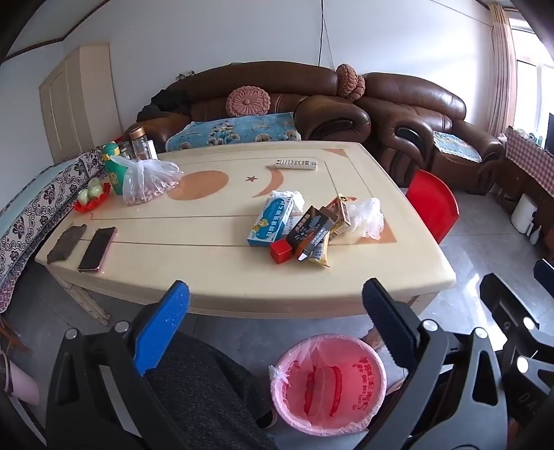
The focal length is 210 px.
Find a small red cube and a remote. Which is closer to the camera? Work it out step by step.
Small red cube: pixel (281, 251), depth ≈ 36.6 cm
Remote: pixel (296, 163), depth ≈ 67.8 cm
Compare the depths: 36.6 < 67.8
Answer: small red cube
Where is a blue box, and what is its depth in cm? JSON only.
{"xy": [270, 222], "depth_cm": 41.7}
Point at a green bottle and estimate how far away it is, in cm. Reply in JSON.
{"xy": [114, 170], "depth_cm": 57.4}
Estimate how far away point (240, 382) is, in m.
0.28
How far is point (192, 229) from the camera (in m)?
0.47
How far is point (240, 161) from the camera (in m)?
0.76
